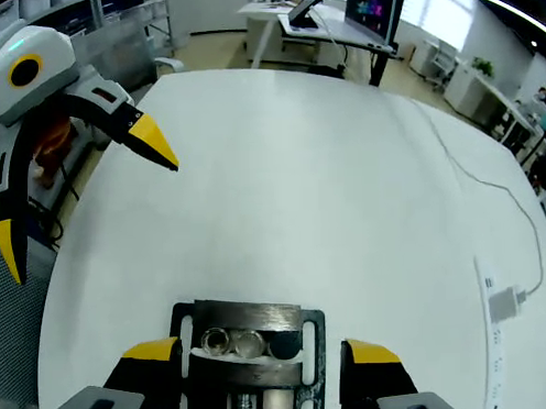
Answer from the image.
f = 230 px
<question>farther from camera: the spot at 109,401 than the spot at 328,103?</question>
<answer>nope</answer>
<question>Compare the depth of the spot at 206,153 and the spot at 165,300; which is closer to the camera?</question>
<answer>spot at 165,300</answer>
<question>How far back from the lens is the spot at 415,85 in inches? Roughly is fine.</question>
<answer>103</answer>
